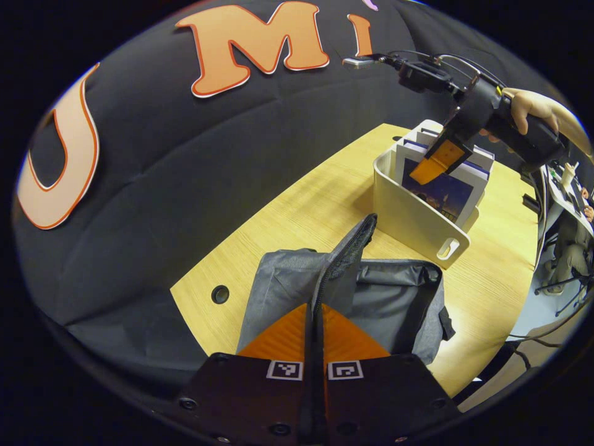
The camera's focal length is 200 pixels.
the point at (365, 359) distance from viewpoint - 6 centimeters
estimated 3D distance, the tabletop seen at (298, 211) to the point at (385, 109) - 69 centimeters
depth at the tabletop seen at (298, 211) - 55 centimeters
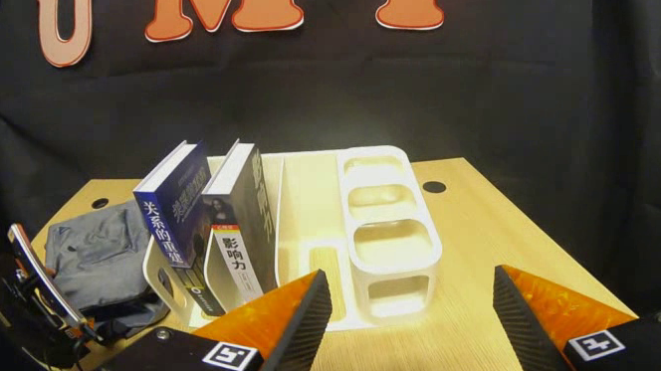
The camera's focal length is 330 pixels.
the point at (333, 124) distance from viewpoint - 72 centimeters
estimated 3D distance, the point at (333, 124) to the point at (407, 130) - 18 centimeters
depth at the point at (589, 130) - 65 centimeters
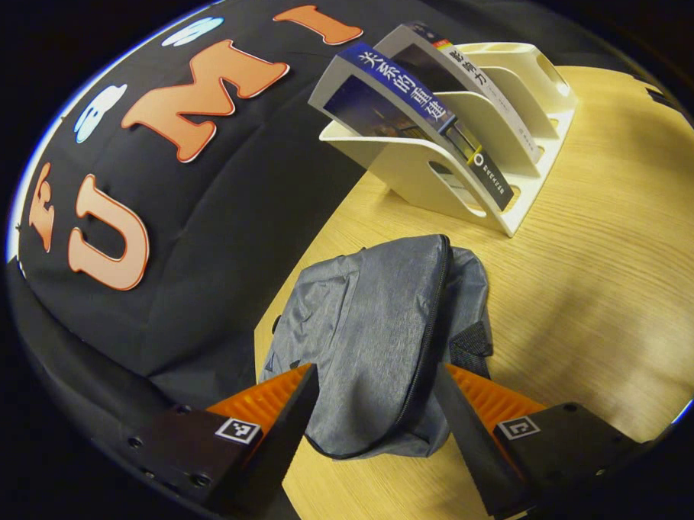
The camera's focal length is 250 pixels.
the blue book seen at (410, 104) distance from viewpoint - 15 centimeters
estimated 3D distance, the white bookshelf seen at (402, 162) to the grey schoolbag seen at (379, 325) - 18 centimeters
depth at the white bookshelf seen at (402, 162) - 22 centimeters
